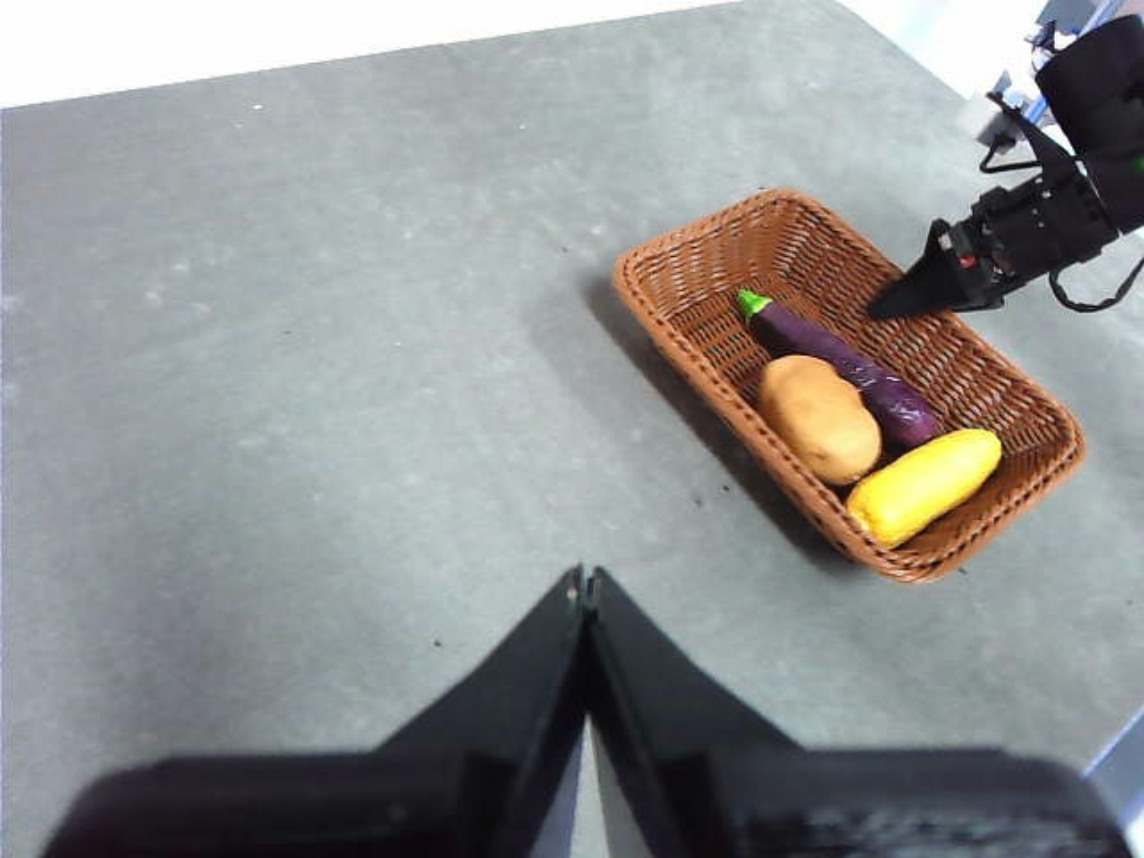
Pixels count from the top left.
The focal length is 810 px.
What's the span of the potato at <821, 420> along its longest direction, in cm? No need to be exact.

10 cm

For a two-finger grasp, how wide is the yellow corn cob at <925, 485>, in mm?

43 mm

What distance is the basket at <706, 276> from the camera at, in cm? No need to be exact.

61 cm

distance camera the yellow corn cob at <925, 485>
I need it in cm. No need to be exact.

49 cm

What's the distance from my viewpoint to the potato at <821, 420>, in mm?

507 mm

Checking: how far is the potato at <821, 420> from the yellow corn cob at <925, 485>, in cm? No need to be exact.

7 cm

